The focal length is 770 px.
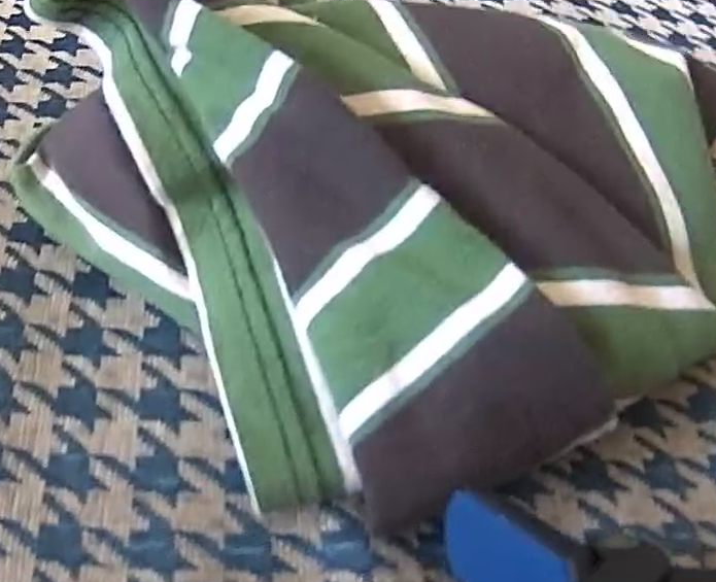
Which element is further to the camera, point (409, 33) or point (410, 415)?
point (409, 33)

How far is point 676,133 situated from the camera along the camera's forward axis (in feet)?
0.739

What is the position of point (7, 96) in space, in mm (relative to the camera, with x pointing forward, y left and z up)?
(292, 145, 84)

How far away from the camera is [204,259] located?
0.690 ft

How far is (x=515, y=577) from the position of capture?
0.112 metres

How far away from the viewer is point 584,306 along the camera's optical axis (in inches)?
7.62

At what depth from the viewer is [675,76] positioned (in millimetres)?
230

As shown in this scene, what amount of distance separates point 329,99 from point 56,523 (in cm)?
13.2

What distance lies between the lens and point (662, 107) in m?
0.227

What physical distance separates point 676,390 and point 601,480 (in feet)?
0.150

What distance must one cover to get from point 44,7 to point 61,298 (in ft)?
0.311

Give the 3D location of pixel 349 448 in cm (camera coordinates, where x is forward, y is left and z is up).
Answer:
(19.1, 0.1, -3.9)

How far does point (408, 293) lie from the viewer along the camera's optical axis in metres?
0.189

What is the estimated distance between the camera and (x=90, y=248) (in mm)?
224

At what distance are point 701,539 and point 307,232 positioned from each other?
0.146m

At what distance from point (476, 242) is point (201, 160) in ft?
0.267

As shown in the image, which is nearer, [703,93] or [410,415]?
[410,415]

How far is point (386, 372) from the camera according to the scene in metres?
0.187

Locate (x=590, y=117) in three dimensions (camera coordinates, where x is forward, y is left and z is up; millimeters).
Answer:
(222, -72, 52)

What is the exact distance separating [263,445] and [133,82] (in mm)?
114
